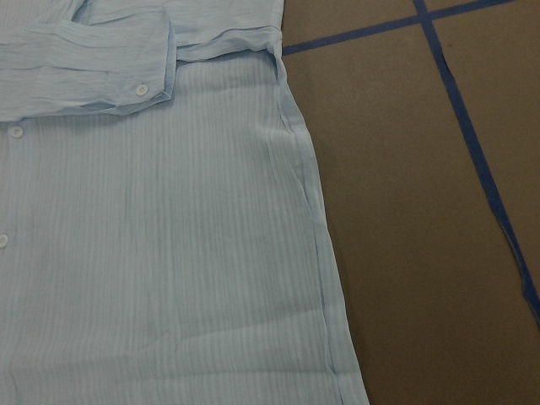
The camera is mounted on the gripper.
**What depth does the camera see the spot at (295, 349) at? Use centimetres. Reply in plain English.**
The camera is separated from the spot at (295, 349) by 27.9 cm.

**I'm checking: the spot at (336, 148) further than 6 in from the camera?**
yes

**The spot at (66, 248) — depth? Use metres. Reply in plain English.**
The spot at (66, 248) sits 0.339 m from the camera.

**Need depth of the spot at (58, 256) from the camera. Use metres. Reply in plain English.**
The camera is separated from the spot at (58, 256) by 0.337 m.

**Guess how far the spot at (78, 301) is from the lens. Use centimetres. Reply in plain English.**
Along the camera's viewing axis, the spot at (78, 301) is 32.0 cm out.

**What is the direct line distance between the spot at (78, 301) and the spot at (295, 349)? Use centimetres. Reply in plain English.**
The straight-line distance between the spot at (78, 301) and the spot at (295, 349) is 18.2 cm.

